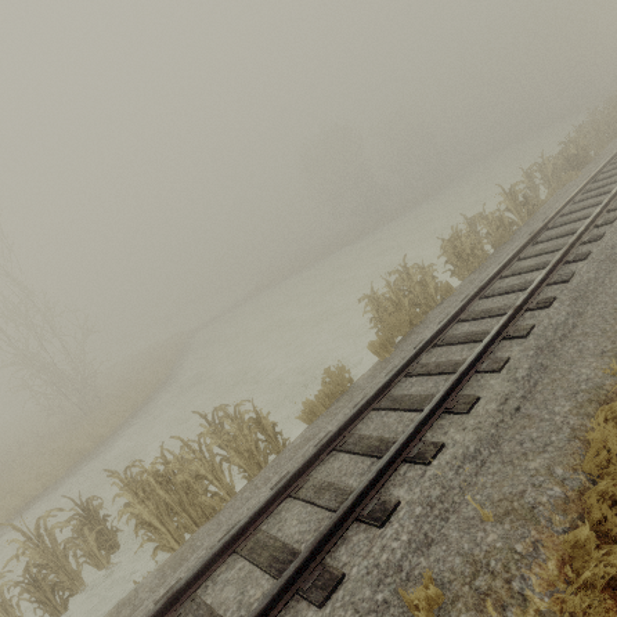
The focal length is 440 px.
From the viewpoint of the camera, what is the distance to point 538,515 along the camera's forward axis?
3948mm

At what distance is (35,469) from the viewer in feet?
66.7

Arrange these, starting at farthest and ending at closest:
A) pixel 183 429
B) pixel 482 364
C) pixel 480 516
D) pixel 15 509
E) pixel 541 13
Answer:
1. pixel 541 13
2. pixel 15 509
3. pixel 183 429
4. pixel 482 364
5. pixel 480 516

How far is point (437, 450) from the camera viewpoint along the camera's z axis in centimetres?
533

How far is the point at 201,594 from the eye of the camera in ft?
17.7

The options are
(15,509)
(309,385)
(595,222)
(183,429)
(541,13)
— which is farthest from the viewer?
(541,13)

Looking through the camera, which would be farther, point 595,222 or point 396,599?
point 595,222

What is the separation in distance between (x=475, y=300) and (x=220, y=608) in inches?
288

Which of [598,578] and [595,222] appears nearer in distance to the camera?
[598,578]

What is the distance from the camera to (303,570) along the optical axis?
4.61m

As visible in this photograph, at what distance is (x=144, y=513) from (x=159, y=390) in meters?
17.6

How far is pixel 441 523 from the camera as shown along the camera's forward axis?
4.46 m

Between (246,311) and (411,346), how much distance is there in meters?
30.5

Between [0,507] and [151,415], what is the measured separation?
5.81 metres

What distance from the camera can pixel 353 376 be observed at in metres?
12.0

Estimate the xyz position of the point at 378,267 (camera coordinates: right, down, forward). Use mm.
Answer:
(4279, -2377, 26339)

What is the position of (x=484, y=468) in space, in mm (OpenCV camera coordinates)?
(2062, 1871, 4866)

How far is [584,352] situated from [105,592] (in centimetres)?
949

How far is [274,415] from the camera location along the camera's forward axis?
12.5m

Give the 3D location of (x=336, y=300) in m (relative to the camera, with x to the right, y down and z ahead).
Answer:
(1.59, -0.34, 23.37)

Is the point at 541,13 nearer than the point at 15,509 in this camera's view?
No

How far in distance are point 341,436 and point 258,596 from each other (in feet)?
8.76
